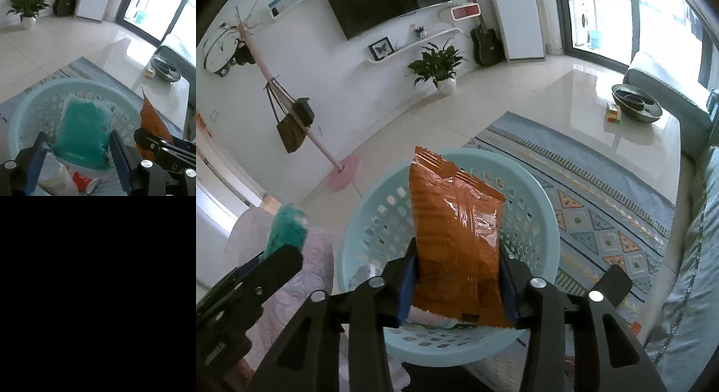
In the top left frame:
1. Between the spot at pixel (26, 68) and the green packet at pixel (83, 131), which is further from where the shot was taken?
The spot at pixel (26, 68)
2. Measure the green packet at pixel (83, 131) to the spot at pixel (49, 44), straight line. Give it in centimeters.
161 cm
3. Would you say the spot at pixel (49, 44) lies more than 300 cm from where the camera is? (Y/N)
N
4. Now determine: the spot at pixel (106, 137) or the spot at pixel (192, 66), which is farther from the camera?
The spot at pixel (192, 66)
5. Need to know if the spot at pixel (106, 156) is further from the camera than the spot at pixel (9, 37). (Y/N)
N
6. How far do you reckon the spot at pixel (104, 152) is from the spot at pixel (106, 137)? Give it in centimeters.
1 cm
